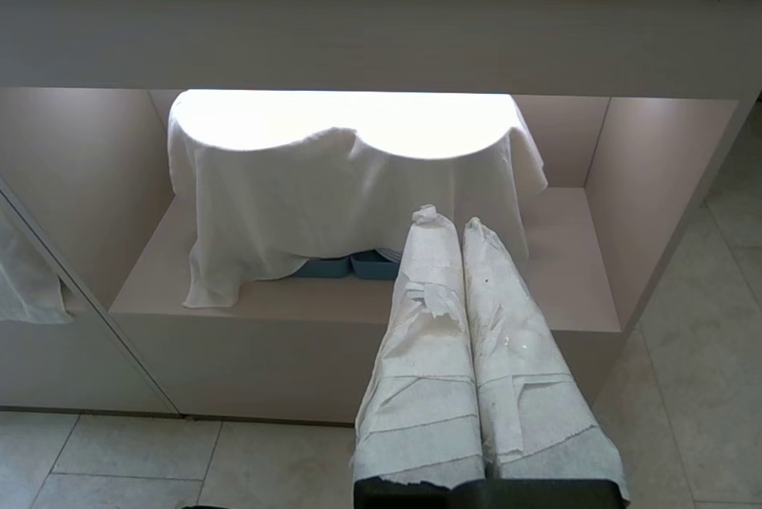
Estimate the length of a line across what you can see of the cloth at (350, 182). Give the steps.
True size ≈ 51.7 cm
Endpoints: (194, 199), (542, 162)
Size in pixels = √((542 - 194)² + (199 - 162)²) = 350 px
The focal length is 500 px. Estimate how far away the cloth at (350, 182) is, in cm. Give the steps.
Distance = focal length × true size / size in pixels = 500 × 51.7 / 350 = 73.9 cm
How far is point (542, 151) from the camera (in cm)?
94.2
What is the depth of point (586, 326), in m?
0.773
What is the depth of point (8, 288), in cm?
78.2
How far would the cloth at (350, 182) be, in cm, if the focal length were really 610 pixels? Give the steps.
Distance = focal length × true size / size in pixels = 610 × 51.7 / 350 = 90.1 cm
